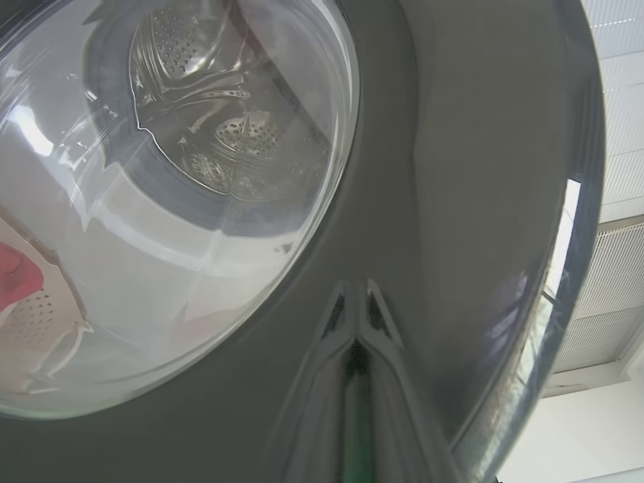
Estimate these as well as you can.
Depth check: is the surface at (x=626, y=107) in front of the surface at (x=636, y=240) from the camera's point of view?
Yes
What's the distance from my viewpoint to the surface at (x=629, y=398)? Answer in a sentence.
The depth of the surface at (x=629, y=398) is 2.08 m.
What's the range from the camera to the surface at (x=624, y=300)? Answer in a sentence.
Seen from the camera, the surface at (x=624, y=300) lies at a depth of 1.90 m.
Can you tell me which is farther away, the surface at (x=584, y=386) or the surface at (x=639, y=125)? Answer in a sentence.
Between the surface at (x=639, y=125) and the surface at (x=584, y=386), the one that lies farther from the camera is the surface at (x=584, y=386).
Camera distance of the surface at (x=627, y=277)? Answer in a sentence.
In camera coordinates, the surface at (x=627, y=277) has a depth of 1.78 m.
